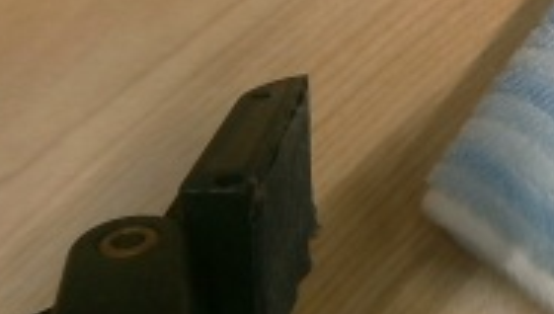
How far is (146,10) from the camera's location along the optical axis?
153 millimetres

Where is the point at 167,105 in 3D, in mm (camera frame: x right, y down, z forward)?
(-24, -12, 150)

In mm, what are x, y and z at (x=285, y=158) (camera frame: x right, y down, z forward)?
(2, 0, 87)

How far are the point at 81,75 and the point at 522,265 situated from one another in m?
0.106

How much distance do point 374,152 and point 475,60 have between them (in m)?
0.032

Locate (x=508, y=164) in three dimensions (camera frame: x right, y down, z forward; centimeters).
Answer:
(4.9, 0.2, 13.0)

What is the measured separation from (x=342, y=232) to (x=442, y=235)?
0.074ft

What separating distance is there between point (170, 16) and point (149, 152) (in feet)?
0.104

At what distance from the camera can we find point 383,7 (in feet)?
0.484

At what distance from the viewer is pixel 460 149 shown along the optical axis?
0.137 meters

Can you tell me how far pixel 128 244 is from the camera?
0.077 m

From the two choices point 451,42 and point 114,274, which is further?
point 451,42

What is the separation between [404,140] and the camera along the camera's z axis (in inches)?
5.67

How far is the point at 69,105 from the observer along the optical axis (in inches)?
5.99

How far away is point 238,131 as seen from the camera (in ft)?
0.290

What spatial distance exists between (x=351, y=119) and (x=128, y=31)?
0.180ft

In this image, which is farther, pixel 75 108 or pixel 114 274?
pixel 75 108

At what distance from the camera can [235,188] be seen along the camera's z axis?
7.6 centimetres

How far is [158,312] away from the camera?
0.212ft

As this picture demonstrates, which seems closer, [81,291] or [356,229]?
[81,291]

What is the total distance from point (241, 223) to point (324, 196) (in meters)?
0.071
